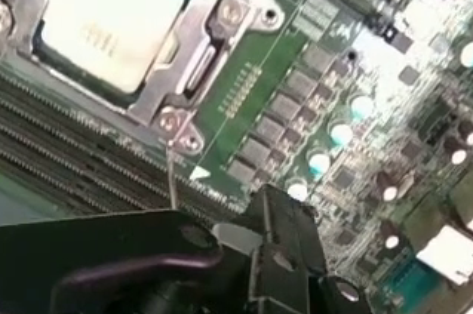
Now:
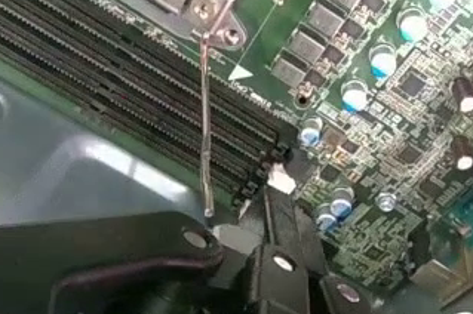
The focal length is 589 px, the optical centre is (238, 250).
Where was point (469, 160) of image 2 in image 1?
[395, 239]
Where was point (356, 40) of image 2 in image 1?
[295, 145]
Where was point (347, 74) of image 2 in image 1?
[290, 172]
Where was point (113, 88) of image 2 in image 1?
[87, 188]
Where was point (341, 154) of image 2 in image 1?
hidden
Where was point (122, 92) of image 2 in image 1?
[95, 191]
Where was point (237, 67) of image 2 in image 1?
[197, 168]
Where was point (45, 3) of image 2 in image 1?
[30, 118]
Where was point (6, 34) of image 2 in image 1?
out of view
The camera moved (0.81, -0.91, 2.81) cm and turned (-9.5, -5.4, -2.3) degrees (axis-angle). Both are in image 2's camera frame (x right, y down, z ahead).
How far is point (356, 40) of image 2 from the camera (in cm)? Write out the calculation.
In image 1: (295, 145)
Lens distortion: small
Without the rotation = (295, 145) rotated by (9.5, 5.4, 2.3) degrees = (362, 42)
Shift in x = 362 - 356 = 6 px, too small to triangulate
Depth by eye ~ 19.0 cm
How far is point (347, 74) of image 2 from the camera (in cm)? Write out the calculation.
In image 1: (290, 172)
Lens distortion: small
Without the rotation = (290, 172) rotated by (9.5, 5.4, 2.3) degrees = (355, 71)
Shift in x = 355 - 347 = 8 px, too small to triangulate
Depth by eye ~ 19.9 cm
